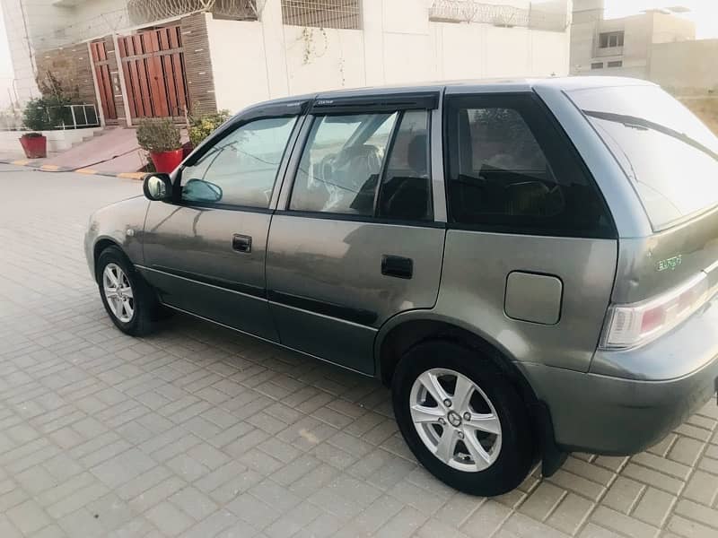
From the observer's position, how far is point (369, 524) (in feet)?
8.49

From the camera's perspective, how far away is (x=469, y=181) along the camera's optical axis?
2.61m

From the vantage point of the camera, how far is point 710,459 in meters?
2.91

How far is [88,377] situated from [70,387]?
16 centimetres

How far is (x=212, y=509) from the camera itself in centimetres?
273

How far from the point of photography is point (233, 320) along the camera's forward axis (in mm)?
3811

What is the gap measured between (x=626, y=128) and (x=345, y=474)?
205cm

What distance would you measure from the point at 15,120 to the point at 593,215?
95.3 feet

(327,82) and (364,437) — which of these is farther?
(327,82)

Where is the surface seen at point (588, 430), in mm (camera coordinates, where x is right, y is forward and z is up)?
(897, 2336, -634)

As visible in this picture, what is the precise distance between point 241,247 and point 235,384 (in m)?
0.99

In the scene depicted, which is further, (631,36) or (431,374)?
(631,36)

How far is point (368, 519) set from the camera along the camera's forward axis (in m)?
2.62

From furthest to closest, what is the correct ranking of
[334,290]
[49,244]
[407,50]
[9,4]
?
1. [9,4]
2. [407,50]
3. [49,244]
4. [334,290]

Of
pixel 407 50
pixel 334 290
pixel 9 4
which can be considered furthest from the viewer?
pixel 9 4

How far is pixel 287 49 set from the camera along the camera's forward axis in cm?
1756

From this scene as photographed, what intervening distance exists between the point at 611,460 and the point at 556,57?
96.0 ft

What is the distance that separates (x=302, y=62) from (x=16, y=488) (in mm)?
16783

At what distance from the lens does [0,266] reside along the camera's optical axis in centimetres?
732

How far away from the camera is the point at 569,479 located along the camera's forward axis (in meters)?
2.83

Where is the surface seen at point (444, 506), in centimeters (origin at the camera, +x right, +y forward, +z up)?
(38, 268, -107)

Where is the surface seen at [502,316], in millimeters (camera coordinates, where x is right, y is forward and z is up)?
(582, 2428, -192)

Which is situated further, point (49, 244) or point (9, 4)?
point (9, 4)
